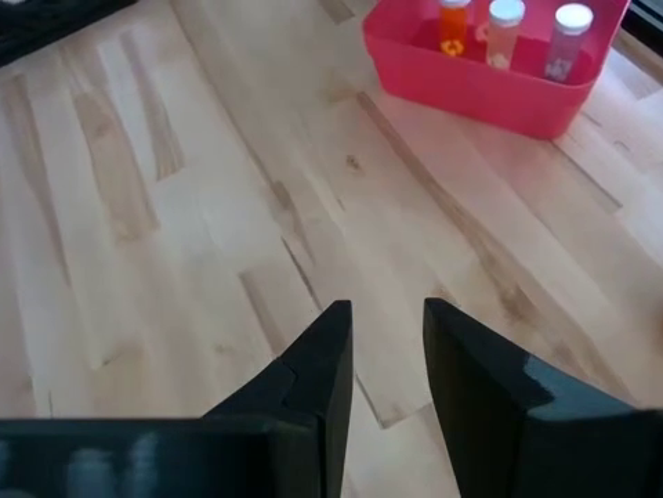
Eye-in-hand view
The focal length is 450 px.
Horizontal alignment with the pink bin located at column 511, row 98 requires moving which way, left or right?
right
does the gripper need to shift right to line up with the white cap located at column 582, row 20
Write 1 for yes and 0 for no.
1
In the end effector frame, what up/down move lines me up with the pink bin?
4.1 cm up
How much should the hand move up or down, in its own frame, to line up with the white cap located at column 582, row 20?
9.7 cm up
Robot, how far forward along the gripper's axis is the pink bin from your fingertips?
roughly 26.4 cm
